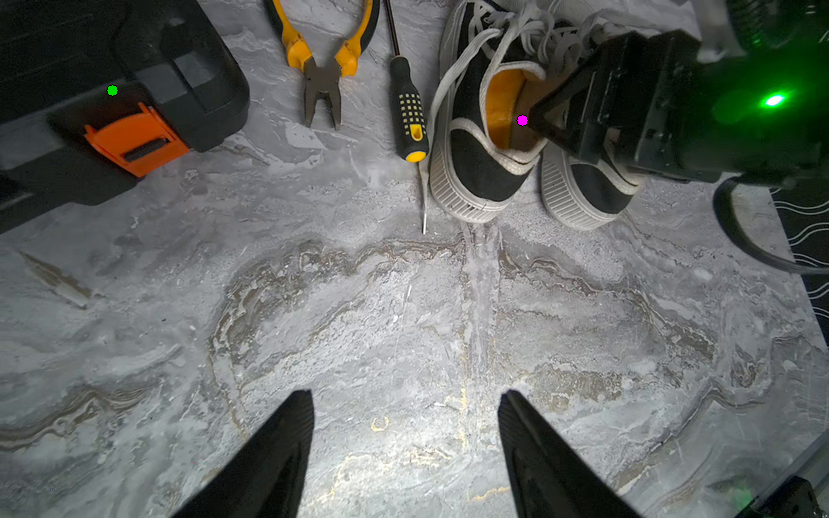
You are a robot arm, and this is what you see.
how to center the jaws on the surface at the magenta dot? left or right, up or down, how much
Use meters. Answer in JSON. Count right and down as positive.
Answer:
{"right_m": 0.107, "down_m": -0.063}
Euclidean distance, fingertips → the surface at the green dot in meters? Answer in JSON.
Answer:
{"result_m": 0.205}
